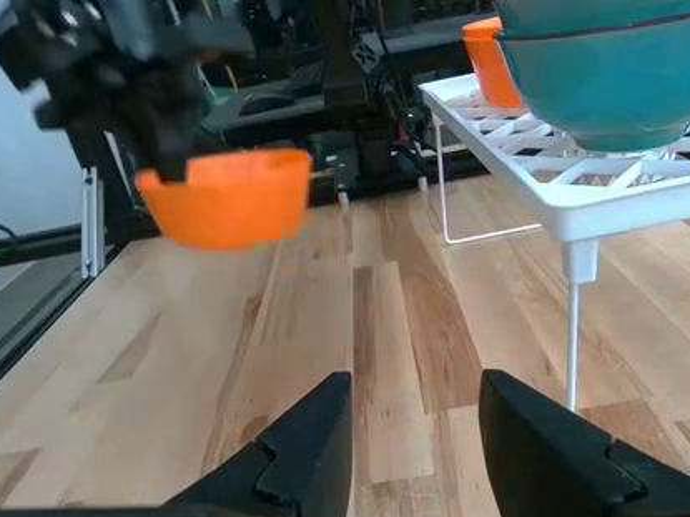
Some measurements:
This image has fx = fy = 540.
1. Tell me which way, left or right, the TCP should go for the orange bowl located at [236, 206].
left
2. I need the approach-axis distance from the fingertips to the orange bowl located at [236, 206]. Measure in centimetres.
27.1
